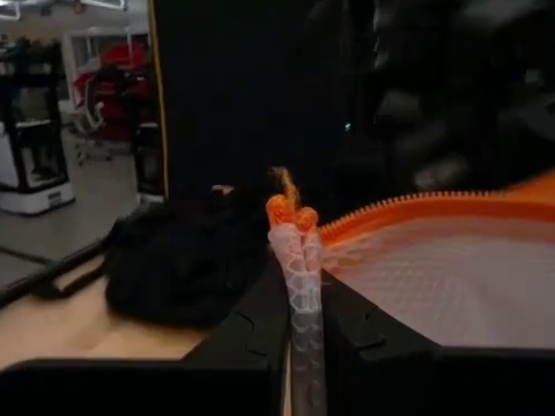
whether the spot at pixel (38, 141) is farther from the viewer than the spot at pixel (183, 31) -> yes
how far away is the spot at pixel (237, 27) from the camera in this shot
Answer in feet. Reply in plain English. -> From the lens, the spot at pixel (237, 27) is about 4.7 feet away.
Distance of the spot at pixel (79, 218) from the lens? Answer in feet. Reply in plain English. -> The spot at pixel (79, 218) appears at a camera distance of 10.2 feet.
